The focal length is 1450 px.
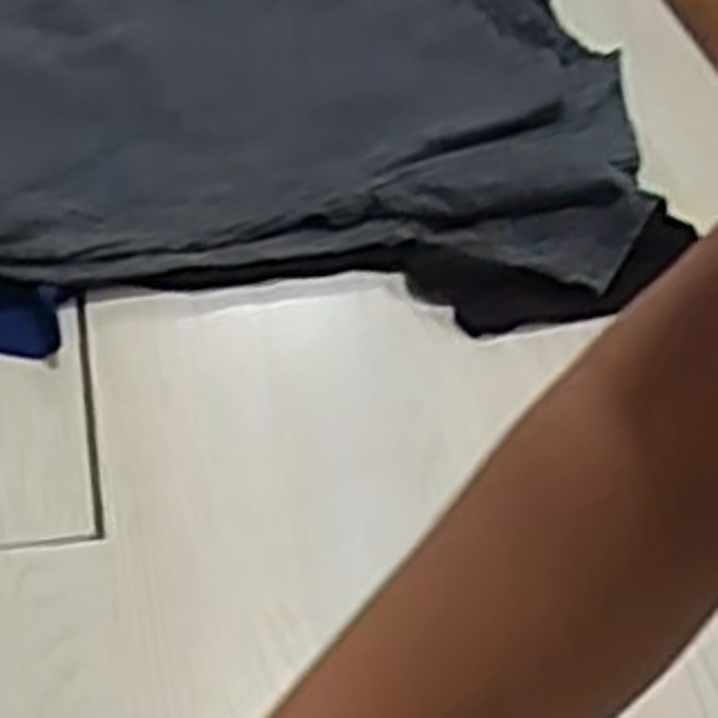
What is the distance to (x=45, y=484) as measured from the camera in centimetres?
81.4

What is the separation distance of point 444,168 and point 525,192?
0.238 feet

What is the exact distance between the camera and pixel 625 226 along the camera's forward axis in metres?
0.957

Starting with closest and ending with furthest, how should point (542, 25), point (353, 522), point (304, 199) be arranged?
1. point (353, 522)
2. point (304, 199)
3. point (542, 25)

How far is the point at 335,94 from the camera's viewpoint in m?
1.119

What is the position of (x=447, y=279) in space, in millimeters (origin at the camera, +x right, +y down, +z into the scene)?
(57, -51, 957)

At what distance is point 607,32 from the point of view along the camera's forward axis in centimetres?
122.9

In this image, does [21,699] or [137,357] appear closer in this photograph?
[21,699]

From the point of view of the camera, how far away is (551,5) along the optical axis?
1226 millimetres

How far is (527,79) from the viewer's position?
3.738 feet

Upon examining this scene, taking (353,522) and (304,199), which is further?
(304,199)

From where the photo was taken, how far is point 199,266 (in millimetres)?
961

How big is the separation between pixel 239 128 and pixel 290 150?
5.4cm

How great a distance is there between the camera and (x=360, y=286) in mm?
959

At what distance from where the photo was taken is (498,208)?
982mm

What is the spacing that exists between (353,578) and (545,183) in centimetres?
33.9

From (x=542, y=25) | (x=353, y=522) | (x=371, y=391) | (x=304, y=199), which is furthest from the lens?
(x=542, y=25)

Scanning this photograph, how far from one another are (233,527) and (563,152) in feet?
1.275

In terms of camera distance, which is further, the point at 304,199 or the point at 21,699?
the point at 304,199

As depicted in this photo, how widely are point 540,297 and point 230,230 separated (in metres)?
0.213

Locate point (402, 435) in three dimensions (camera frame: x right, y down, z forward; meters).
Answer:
(0.025, 0.045, 0.862)

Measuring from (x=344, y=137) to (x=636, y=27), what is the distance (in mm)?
309

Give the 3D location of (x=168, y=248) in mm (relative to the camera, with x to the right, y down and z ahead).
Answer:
(-128, -74, 967)
